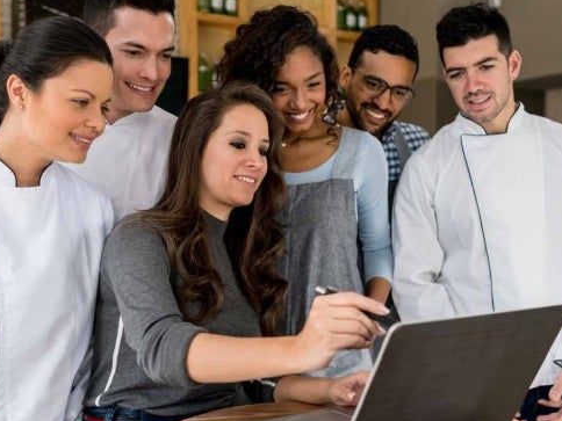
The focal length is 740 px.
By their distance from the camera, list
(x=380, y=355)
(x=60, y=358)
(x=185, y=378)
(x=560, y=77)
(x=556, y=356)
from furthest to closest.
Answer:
(x=560, y=77), (x=556, y=356), (x=60, y=358), (x=185, y=378), (x=380, y=355)

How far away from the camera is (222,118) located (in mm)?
1554

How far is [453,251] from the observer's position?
185 centimetres

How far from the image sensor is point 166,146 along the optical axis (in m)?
1.86

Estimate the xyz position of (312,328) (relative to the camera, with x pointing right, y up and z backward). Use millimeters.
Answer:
(46, -172, -1082)

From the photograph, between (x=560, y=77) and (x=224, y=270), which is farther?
(x=560, y=77)

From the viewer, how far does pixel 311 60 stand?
1836 mm

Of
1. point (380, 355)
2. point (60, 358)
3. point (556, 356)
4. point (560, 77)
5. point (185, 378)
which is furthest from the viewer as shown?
point (560, 77)

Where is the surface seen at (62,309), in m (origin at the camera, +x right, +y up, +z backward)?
(-0.42, -0.19, -1.40)

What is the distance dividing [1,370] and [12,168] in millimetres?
382

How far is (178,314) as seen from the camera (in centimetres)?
127

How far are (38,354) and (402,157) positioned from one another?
144 centimetres

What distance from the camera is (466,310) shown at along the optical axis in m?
1.82

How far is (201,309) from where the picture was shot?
1.43m

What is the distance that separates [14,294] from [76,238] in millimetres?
166

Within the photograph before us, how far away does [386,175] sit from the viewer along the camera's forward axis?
6.43 ft

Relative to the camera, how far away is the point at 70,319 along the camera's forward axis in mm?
1418

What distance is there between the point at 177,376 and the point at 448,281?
889 millimetres

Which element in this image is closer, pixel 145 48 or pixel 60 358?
pixel 60 358

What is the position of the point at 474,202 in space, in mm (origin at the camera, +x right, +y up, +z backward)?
(466, 19, -1822)

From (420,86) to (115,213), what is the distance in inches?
148

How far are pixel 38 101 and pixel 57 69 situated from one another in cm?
7

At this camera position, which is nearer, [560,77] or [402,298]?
[402,298]
